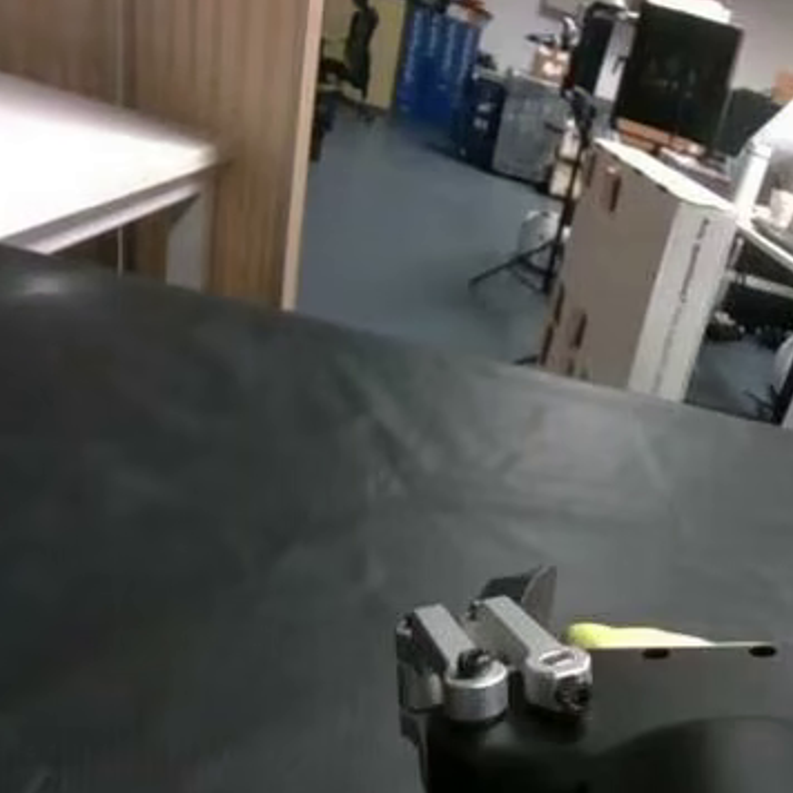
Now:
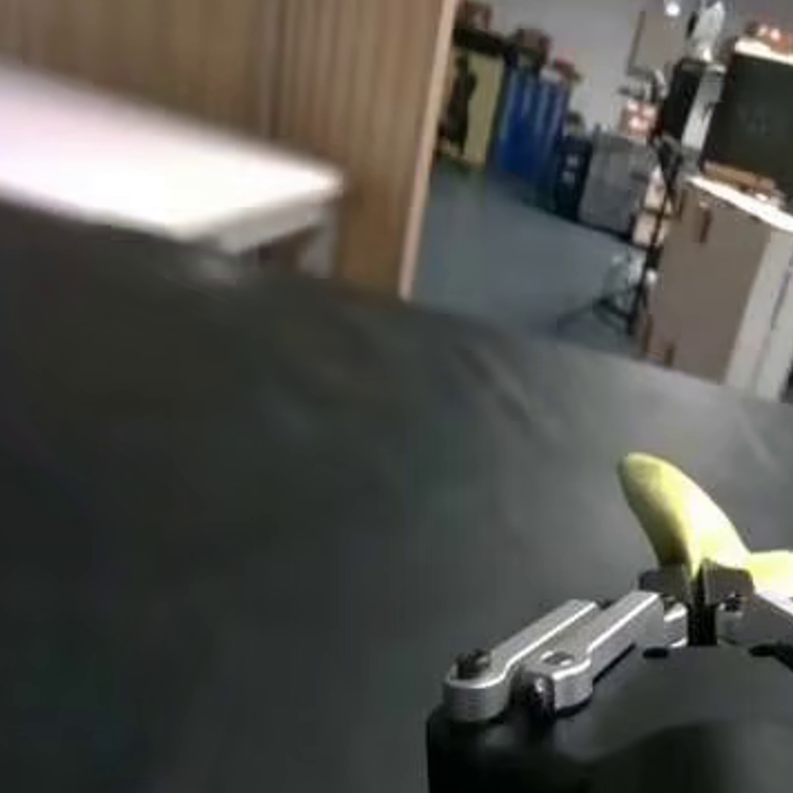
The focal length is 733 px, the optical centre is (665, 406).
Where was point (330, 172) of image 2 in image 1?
[197, 144]
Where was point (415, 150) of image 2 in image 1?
[293, 117]
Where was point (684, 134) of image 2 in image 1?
[597, 86]
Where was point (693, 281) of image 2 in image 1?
[604, 251]
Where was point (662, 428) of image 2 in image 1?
[550, 447]
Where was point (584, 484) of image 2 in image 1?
[460, 525]
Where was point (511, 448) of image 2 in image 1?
[381, 488]
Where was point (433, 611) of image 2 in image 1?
[280, 703]
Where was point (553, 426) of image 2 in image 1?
[430, 455]
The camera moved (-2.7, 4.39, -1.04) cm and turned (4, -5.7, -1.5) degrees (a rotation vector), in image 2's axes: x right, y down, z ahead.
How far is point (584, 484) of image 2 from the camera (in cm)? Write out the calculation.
Match in image 1: (460, 525)
Lens distortion: small
Without the rotation = (460, 525) rotated by (-4, 5.7, 1.5) degrees = (531, 570)
Disparity in y = 570 - 484 = 86 px
Pixels from centre = 570 - 406 = 164 px
Depth = (focal length · move down - pixels from centre · move ahead) / disparity = (733 · 4.39 - 164 · (-1.04)) / 86 = (3217.87 - (-170.56)) / 86 = 3388.43 / 86 = 39.4 cm
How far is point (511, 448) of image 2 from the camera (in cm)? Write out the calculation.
Match in image 1: (381, 488)
Lens distortion: small
Without the rotation = (381, 488) rotated by (-4, 5.7, 1.5) degrees = (457, 530)
Disparity in y = 530 - 448 = 82 px
Pixels from centre = 530 - 406 = 124 px
Depth = (focal length · move down - pixels from centre · move ahead) / disparity = (733 · 4.39 - 124 · (-1.04)) / 82 = (3217.87 - (-128.96)) / 82 = 3346.83 / 82 = 40.8 cm
